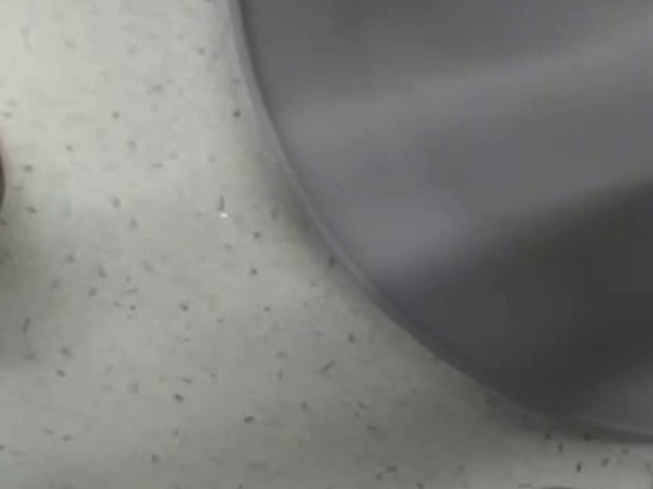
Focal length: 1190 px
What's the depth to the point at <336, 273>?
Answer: The distance between the camera and the point at <336, 273> comes out to 34 centimetres.
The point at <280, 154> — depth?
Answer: The distance between the camera and the point at <280, 154> comes out to 31 centimetres.
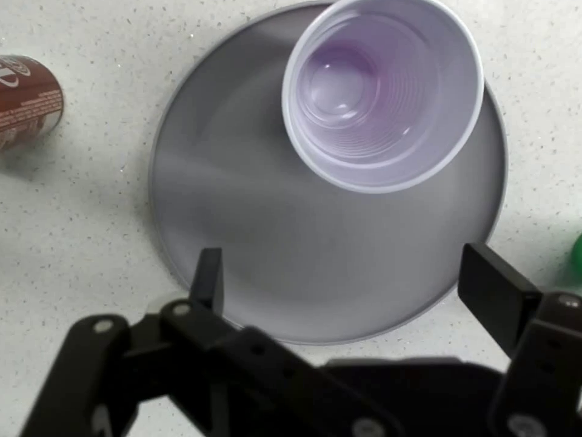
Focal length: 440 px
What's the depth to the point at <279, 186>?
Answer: The distance between the camera and the point at <279, 186> comes out to 34 centimetres.
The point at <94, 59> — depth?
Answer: The distance between the camera and the point at <94, 59> comes out to 30 centimetres.
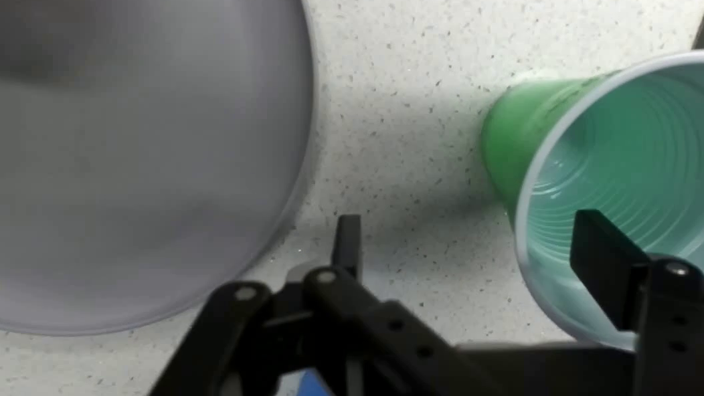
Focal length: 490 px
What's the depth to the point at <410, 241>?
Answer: The distance between the camera and the point at <410, 241> comes out to 27 centimetres.
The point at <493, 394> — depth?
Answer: The distance between the camera and the point at <493, 394> comes out to 7 centimetres.
